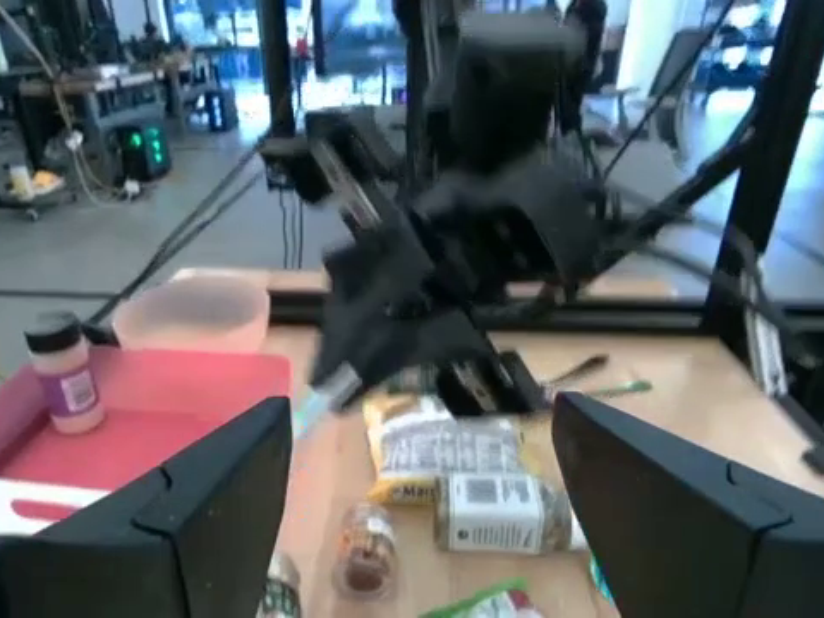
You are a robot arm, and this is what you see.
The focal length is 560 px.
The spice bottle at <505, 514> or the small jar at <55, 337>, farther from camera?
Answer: the small jar
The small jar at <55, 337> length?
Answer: around 11.6 centimeters
